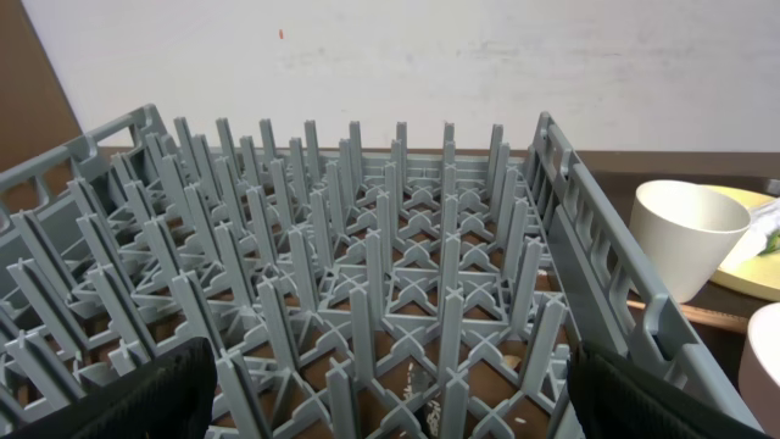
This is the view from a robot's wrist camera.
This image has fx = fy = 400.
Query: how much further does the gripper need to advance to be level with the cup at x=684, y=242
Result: Around 6.9 inches.
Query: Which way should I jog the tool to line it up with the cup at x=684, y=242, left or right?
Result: Right.
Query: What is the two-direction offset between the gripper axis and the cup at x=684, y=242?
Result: Right 8.3 inches, down 2.6 inches.
